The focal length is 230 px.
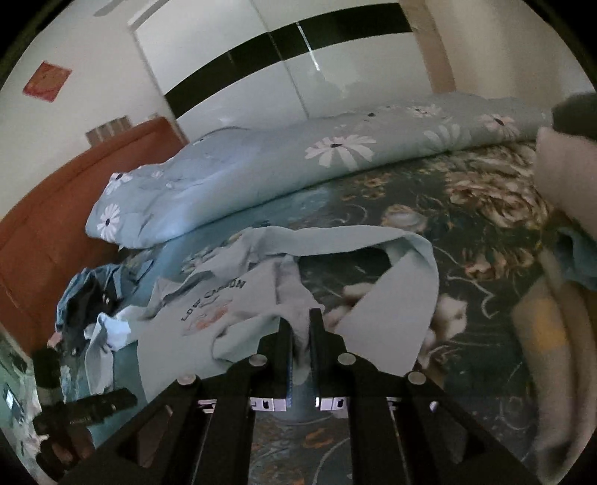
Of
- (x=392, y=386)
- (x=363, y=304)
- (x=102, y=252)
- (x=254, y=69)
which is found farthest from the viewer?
(x=254, y=69)

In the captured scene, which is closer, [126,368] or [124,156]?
[126,368]

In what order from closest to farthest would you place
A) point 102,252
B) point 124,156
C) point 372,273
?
point 372,273, point 102,252, point 124,156

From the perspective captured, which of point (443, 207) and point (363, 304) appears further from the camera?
point (443, 207)

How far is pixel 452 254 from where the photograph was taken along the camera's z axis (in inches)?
8.95

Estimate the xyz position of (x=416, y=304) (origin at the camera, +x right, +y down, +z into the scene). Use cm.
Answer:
(11.6, 4.7, 19.7)

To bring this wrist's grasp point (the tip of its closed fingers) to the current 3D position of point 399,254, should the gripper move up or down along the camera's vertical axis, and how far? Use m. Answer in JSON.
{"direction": "up", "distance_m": 0.037}

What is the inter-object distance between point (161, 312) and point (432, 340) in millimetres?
426

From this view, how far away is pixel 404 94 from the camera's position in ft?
4.151

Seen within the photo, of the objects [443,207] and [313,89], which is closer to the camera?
[443,207]

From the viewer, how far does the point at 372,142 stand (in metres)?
0.467

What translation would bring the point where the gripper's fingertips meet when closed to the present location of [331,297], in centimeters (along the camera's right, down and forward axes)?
(3.9, 1.2, 13.3)

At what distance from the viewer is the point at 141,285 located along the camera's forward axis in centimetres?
53.3

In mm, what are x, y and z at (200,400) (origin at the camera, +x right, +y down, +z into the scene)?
(-30, 45, 56)

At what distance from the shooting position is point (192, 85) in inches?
54.73

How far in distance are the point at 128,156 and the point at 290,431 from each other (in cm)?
157.4

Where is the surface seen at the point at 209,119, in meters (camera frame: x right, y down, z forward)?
(-0.756, -1.164, 1.606)

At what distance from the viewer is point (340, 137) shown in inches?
23.38

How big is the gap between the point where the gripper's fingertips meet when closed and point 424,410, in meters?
0.090

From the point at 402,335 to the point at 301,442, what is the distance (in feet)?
0.427

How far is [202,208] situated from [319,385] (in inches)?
26.11

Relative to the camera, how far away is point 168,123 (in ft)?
4.603

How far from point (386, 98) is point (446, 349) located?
5.888 ft

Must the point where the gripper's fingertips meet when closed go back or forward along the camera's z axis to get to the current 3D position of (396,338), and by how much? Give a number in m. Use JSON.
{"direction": "forward", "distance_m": 0.052}

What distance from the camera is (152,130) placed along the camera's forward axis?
124.7 centimetres

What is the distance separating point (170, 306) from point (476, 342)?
45.6 centimetres

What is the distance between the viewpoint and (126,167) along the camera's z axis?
1.020 meters
